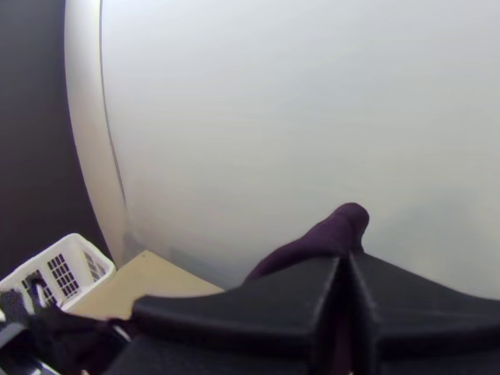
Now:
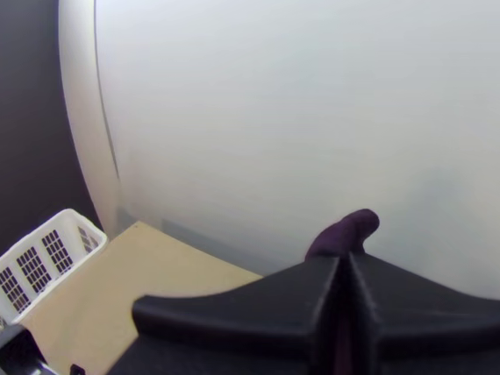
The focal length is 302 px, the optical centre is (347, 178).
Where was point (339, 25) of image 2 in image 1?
[351, 57]
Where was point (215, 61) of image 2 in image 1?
[223, 91]
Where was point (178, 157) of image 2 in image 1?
[186, 186]
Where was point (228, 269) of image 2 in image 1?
hidden
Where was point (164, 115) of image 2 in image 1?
[171, 143]
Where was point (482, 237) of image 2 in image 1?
[497, 270]
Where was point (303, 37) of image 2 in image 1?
[315, 68]
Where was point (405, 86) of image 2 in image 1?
[420, 121]
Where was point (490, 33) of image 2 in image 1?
out of view
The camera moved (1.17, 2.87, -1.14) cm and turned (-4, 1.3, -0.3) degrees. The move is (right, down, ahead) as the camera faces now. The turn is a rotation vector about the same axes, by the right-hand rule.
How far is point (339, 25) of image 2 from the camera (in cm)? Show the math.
In image 1: (351, 57)
Lens distortion: too large to triangulate
Depth: about 47.9 cm
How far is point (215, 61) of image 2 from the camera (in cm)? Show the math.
In image 1: (223, 91)
Lens distortion: too large to triangulate
Depth: about 59.4 cm
